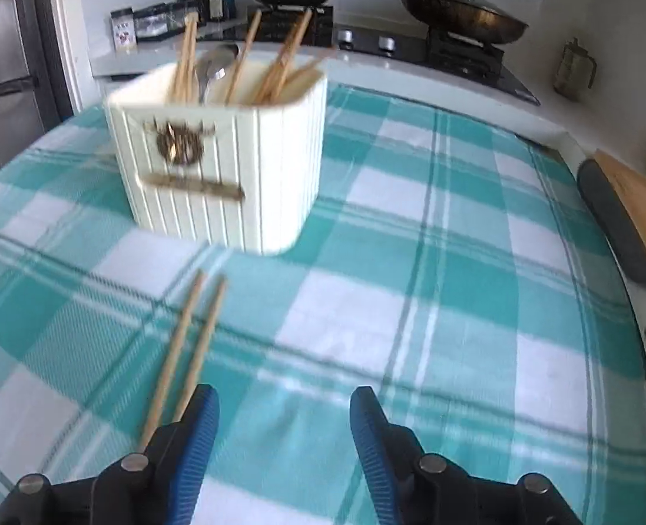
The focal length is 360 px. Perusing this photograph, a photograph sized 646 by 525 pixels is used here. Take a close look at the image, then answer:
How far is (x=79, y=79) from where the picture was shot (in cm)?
63.4

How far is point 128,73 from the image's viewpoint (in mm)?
660

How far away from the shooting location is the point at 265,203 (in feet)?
0.84

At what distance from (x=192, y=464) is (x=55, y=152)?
0.54 meters

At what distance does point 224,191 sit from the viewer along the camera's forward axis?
254 millimetres

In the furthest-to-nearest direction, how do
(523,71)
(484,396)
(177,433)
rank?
(523,71), (484,396), (177,433)

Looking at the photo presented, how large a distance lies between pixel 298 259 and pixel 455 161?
290 millimetres

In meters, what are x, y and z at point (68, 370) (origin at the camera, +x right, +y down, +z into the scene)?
(-0.176, 0.072, 0.198)

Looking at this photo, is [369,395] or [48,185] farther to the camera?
[48,185]

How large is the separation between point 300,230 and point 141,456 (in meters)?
0.26

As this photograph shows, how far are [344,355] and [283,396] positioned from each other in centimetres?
5.1

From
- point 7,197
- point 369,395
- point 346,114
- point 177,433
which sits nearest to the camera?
point 177,433

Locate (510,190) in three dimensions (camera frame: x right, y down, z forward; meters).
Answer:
(0.246, -0.097, 0.422)

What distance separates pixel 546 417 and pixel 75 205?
0.48 meters

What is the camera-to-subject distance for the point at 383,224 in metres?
0.34

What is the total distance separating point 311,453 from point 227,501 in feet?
0.18

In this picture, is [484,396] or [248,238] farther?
[248,238]

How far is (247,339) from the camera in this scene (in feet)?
0.78

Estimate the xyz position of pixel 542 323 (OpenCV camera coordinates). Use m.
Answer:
(0.194, 0.048, 0.271)

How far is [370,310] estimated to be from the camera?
265 mm

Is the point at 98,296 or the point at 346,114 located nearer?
the point at 98,296

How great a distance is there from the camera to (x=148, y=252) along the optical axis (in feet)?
0.93

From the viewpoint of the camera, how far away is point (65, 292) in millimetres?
244
